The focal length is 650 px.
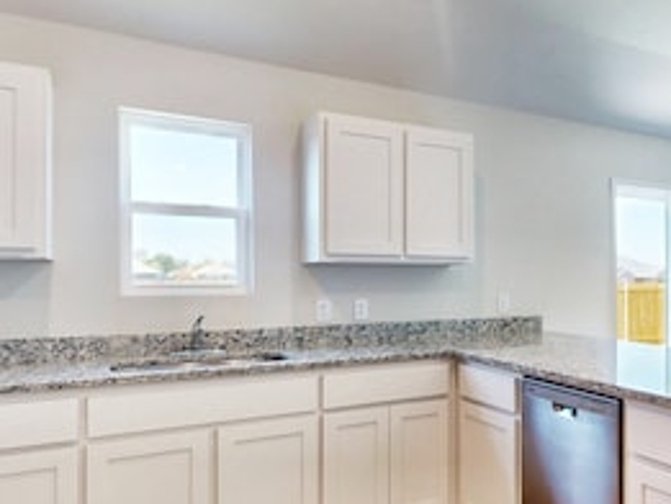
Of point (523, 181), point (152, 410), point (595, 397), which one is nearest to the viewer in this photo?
point (595, 397)

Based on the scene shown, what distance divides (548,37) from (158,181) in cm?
207

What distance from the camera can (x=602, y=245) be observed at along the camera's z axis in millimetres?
4259

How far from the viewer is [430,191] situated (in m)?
3.41

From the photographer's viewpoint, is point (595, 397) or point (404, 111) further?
point (404, 111)

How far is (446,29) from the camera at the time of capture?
10.6 feet

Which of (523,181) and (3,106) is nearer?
(3,106)

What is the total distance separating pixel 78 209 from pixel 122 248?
0.76 ft

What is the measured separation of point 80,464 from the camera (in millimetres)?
2629

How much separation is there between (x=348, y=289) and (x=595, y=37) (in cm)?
189

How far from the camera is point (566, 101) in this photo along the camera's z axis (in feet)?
12.8

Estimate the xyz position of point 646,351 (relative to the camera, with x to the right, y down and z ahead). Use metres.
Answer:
(1.47, 0.47, 2.80)

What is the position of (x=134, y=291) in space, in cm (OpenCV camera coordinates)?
(-84, 19, 331)

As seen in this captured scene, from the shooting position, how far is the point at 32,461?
8.45 ft

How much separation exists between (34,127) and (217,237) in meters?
0.92

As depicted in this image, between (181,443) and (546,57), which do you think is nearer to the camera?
(181,443)

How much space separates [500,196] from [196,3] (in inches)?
76.7

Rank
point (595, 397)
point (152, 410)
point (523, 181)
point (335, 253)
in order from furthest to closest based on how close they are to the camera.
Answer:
1. point (523, 181)
2. point (335, 253)
3. point (152, 410)
4. point (595, 397)

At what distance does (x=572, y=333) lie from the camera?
4.12 metres

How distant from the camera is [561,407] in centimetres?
231

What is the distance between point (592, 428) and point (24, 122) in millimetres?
2412

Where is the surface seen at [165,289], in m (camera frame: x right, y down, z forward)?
(-0.73, 0.18, 3.36)

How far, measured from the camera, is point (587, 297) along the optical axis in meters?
4.20
